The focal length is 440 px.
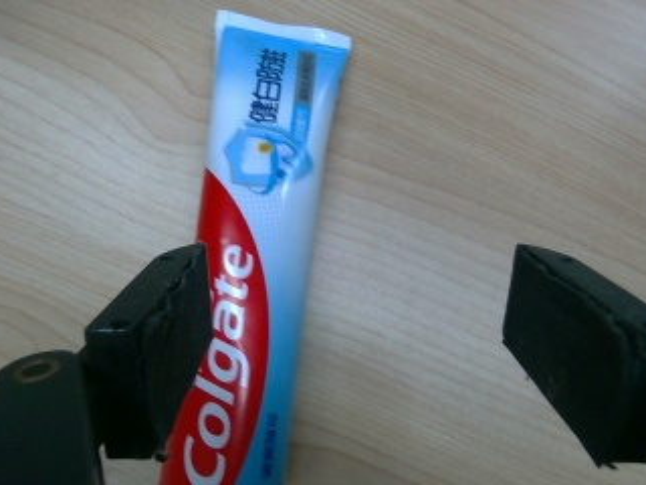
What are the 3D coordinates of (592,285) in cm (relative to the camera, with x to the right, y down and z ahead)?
(4.8, 0.8, 7.8)

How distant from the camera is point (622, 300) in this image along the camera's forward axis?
7.2 centimetres

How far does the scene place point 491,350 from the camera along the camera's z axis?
17.3 centimetres

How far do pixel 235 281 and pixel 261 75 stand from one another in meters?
0.085

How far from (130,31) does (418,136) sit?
136 mm

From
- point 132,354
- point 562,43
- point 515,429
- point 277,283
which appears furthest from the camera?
point 562,43

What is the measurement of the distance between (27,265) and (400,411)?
151mm

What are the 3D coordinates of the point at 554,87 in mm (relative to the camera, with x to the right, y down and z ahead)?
(108, -72, 205)

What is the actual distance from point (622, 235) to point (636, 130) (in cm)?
5.3

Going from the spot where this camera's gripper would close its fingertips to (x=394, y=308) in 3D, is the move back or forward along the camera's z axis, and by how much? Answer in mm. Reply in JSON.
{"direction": "forward", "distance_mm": 61}

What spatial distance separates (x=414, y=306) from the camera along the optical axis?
174mm

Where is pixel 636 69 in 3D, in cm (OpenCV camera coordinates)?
(15.2, -8.4, 21.2)

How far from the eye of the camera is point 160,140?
18.1 cm

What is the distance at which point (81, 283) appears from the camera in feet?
0.540

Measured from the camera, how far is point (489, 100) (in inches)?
7.87

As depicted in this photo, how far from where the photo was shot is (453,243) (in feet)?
0.596

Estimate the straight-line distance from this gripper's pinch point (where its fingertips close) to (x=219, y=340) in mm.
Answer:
51

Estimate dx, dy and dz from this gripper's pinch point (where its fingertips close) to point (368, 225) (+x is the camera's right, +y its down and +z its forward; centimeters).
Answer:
(1.0, -1.3, 6.8)

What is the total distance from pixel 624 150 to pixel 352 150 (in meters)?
0.126

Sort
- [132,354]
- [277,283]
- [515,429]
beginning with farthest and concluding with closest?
[515,429] > [277,283] > [132,354]

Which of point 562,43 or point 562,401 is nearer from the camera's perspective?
point 562,401

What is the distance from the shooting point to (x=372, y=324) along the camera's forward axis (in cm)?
17.1

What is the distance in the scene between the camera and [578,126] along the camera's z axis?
20.1cm

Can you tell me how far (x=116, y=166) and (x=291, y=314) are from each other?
0.316ft

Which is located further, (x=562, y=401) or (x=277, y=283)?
(x=277, y=283)

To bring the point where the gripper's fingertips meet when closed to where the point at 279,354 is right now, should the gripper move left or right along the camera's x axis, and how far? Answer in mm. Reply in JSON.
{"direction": "left", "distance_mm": 22}
